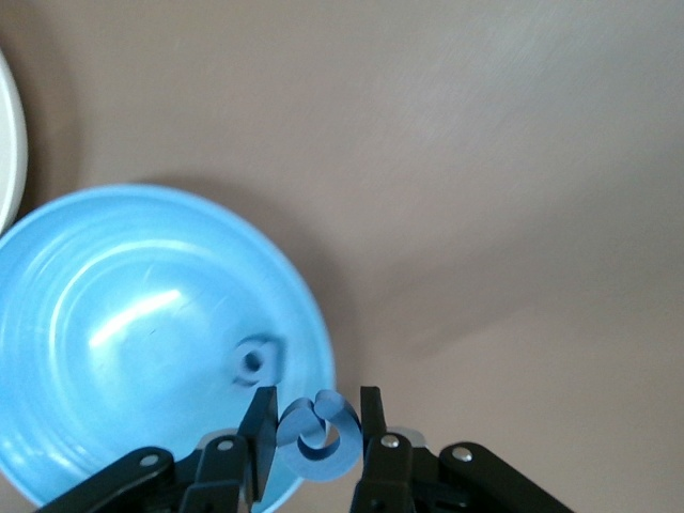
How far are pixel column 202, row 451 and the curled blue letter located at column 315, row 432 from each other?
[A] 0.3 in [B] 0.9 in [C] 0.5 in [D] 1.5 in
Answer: D
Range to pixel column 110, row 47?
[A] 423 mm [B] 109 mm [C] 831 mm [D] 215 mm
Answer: D
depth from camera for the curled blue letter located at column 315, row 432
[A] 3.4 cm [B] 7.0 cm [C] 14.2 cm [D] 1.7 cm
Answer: C
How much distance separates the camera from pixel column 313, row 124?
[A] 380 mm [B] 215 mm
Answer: B
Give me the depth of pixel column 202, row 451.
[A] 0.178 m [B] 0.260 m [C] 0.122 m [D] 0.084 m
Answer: C
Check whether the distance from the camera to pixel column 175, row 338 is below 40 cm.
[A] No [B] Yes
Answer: B
